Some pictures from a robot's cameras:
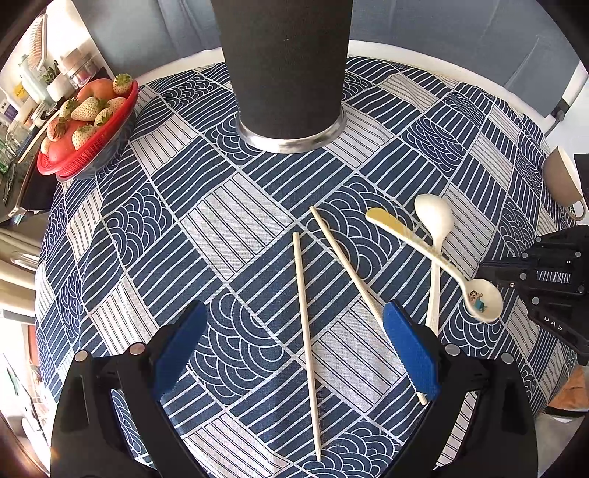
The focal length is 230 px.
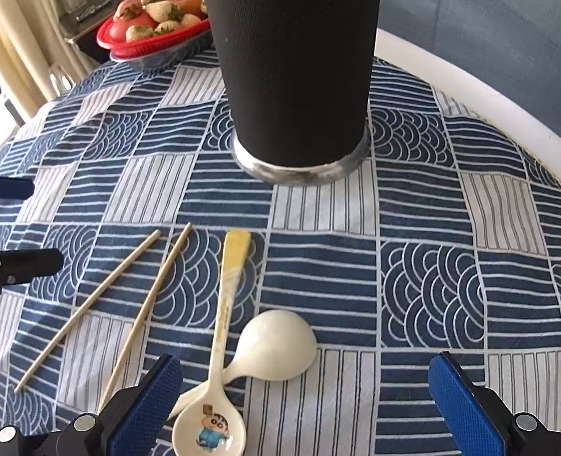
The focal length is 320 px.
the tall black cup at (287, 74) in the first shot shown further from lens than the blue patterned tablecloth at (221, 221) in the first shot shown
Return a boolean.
false

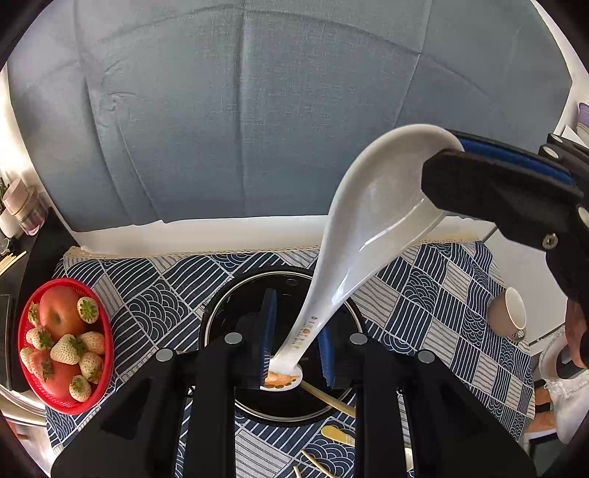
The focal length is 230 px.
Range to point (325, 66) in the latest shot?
19.1 cm or so.

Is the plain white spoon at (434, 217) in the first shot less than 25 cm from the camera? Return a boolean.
true

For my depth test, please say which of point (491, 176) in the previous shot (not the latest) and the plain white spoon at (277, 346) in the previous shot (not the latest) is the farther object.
The farther one is point (491, 176) in the previous shot (not the latest).

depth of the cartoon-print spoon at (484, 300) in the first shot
Around 13.5 cm.

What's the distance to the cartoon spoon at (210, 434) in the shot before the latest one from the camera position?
Maybe 14.9 cm.

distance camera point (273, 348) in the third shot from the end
It's about 14.9 cm away.

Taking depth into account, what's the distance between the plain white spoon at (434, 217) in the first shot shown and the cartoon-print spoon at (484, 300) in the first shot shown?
About 8.6 cm.

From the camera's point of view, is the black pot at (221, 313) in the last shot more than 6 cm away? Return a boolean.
true

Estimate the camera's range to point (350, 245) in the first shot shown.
I'd say 17.3 cm.

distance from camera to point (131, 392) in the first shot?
4.2 cm or so.

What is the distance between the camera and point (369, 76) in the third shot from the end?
That's 25.0 cm.

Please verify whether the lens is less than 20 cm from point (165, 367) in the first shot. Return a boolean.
true

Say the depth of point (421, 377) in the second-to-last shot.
Roughly 15.6 cm.

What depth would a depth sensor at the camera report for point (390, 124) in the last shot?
Roughly 26.0 cm from the viewpoint.

